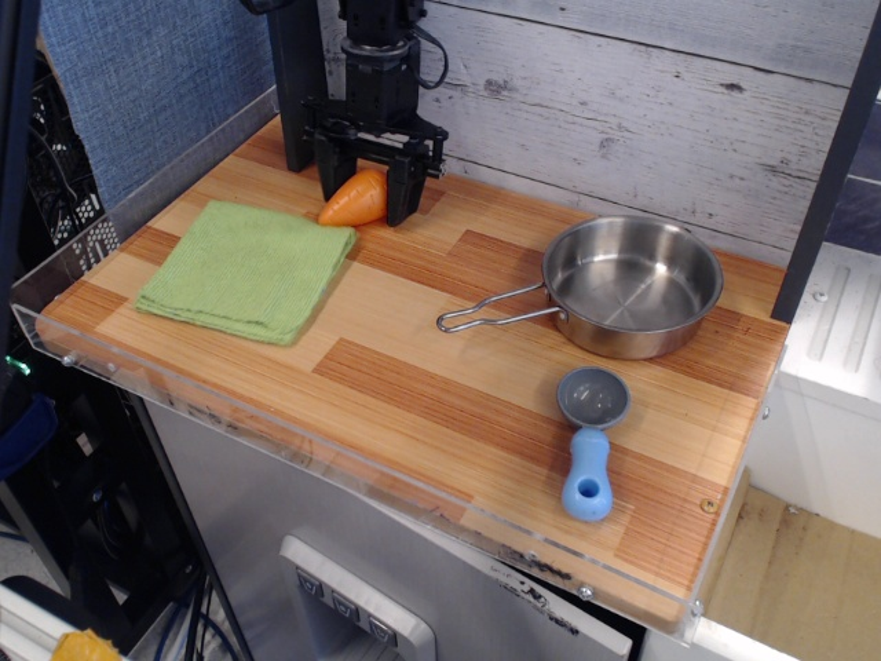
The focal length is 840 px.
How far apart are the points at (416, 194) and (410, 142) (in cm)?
4.1
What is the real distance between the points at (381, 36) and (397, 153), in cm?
7.2
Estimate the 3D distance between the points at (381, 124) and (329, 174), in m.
0.055
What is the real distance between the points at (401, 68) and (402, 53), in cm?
1.7
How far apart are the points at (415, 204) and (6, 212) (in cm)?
37.6
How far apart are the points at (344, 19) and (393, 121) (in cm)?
6.5
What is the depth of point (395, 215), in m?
0.540
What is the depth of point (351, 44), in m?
0.492
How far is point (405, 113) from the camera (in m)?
0.531
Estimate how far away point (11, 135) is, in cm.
19.2
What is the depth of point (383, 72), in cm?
49.4
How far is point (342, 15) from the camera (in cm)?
49.4
